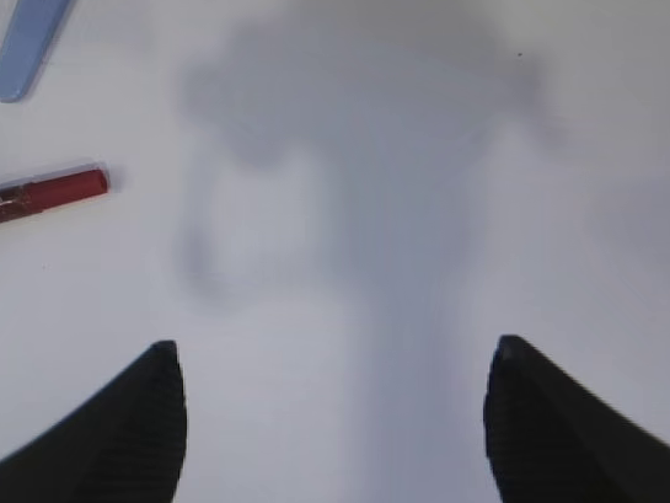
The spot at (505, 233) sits 292 mm from the camera.
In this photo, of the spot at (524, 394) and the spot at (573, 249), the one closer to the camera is the spot at (524, 394).
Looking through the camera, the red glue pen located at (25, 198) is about 264 mm away.
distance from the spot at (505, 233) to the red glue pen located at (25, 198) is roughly 219 mm
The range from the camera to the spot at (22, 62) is 263 mm.
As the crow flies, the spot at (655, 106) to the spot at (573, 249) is 78 mm.
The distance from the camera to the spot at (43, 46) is 264 mm.
